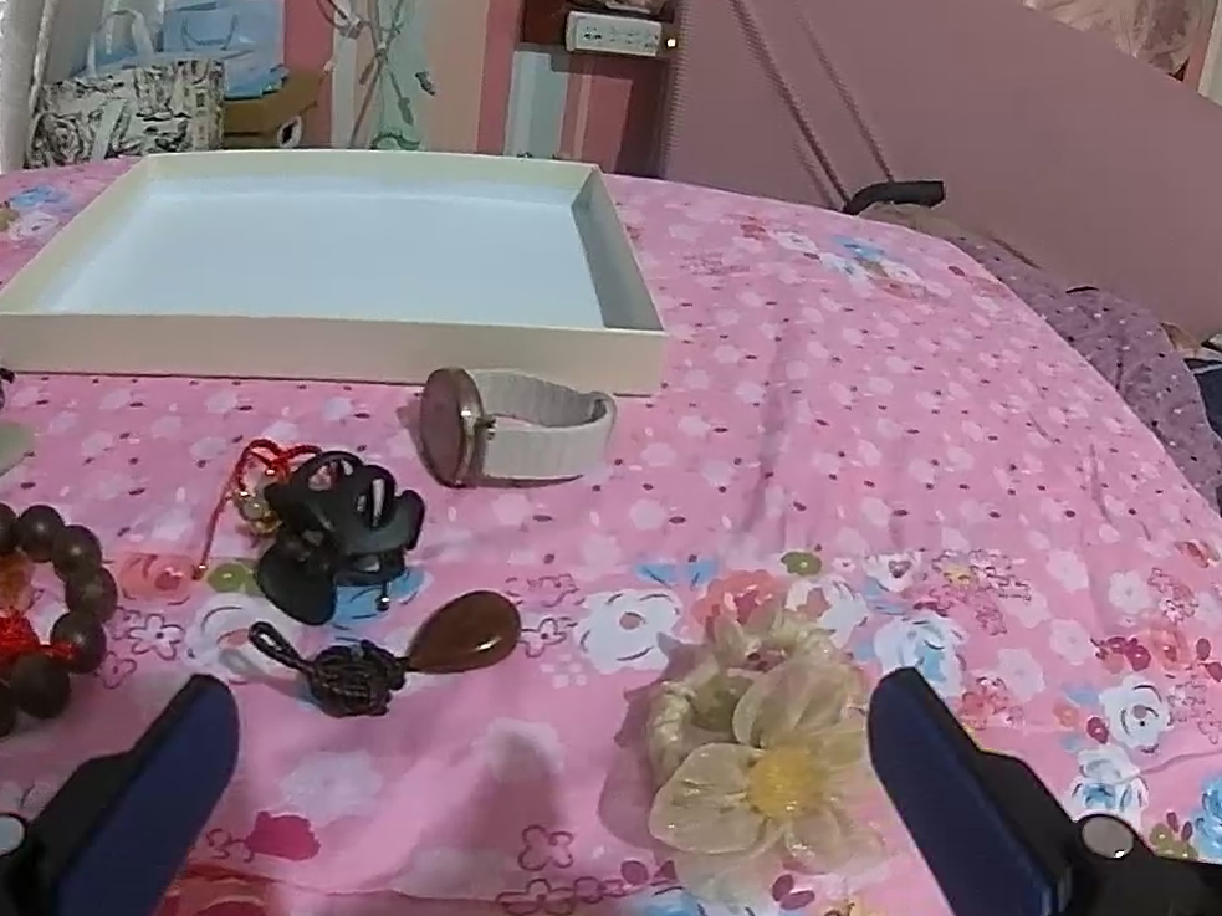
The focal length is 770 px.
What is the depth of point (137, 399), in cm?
31.3
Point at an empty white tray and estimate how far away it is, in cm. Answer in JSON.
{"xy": [325, 351], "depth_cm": 32.7}
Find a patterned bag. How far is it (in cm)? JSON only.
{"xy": [132, 114], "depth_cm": 72.7}
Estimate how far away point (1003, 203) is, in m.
1.132
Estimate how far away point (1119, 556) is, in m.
0.295
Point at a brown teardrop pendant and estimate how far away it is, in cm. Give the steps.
Location: (477, 632)
Opposite edges: (407, 647), (519, 619)
Size in pixels = √((519 - 407)² + (647 - 619)²) = 115 px
Real size ≈ 3.6 cm
Distance = focal length · real size / size in pixels = 770 · 3.6 / 115 = 24.1 cm
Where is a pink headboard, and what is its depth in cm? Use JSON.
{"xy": [983, 96], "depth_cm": 104.8}
